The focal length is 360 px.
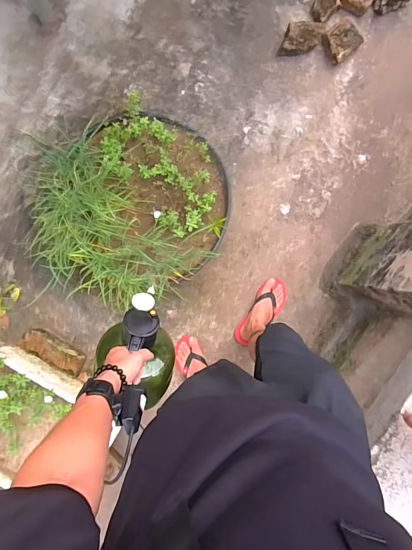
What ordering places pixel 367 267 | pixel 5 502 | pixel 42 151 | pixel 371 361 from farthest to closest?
pixel 42 151
pixel 367 267
pixel 371 361
pixel 5 502

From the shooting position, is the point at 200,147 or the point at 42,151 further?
the point at 42,151

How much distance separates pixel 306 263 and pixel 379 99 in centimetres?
67.7

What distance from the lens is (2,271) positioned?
1299mm

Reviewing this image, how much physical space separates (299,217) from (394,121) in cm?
51.3

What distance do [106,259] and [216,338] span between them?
505 mm

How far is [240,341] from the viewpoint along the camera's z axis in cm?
131.9

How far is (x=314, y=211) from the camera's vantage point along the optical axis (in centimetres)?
138.7

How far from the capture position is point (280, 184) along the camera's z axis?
1.33 metres

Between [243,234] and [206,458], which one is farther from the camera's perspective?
[243,234]

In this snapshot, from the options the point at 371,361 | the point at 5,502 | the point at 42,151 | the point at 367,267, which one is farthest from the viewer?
the point at 42,151

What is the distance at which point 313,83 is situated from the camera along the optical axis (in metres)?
1.35

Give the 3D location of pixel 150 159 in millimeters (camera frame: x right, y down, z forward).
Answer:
(-186, -387, 1190)

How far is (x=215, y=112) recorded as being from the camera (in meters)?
1.32

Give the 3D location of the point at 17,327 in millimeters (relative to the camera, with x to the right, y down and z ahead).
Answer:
(-696, 194, 1312)

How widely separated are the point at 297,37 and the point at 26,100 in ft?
3.29

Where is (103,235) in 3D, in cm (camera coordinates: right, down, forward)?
(-31.9, -12.2, 111.1)

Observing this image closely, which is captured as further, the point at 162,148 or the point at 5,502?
the point at 162,148

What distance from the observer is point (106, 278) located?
1.08 m

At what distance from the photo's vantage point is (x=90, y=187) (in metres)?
1.05

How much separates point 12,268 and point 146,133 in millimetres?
689

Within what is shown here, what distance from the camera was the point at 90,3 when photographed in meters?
1.29

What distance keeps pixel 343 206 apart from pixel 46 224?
1.06m
